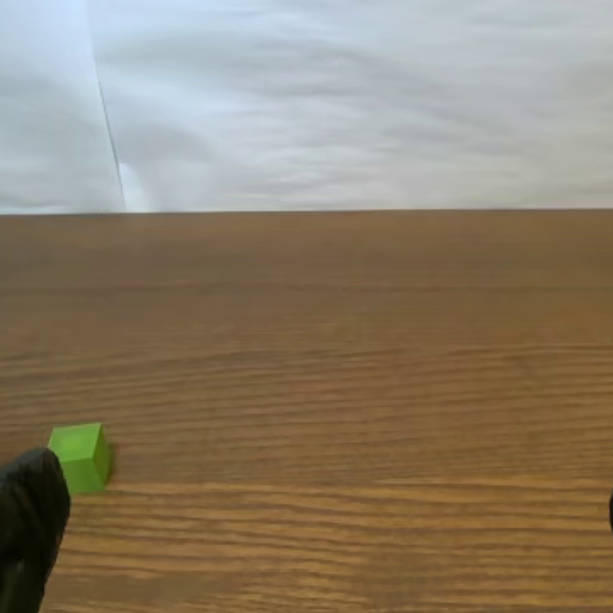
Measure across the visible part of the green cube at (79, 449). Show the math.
Actual size ≈ 3.7 cm
Edges: (77, 424), (85, 492)
Size in the image = √((85 − 77)² + (492 − 424)²) = 68 px
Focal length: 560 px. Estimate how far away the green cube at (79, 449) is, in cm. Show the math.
Depth = focal length × actual size ÷ size in the image = 560 × 3.7 ÷ 68 = 30.5 cm
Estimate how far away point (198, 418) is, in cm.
35.4
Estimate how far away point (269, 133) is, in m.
0.580
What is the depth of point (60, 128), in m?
0.577
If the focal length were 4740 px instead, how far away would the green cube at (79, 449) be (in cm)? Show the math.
Depth = focal length × actual size ÷ size in the image = 4740 × 3.7 ÷ 68 = 257.9 cm
